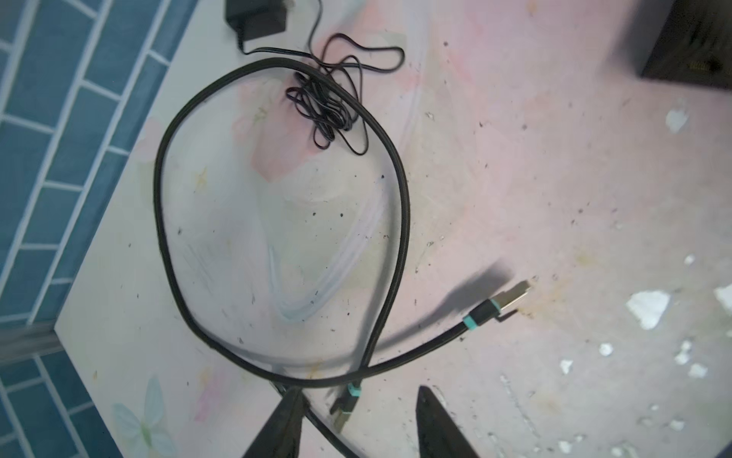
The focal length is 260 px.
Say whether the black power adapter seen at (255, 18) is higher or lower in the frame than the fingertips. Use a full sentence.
In the frame, the black power adapter seen at (255, 18) appears higher than the fingertips.
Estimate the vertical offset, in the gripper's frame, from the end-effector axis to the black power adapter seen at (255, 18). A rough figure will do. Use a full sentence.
The TCP, moving up or down in the gripper's frame to center on the black power adapter seen at (255, 18), needs to go 0.16 m up.
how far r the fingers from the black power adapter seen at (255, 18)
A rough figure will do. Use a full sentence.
The black power adapter seen at (255, 18) is located 0.28 m from the end effector's fingertips.
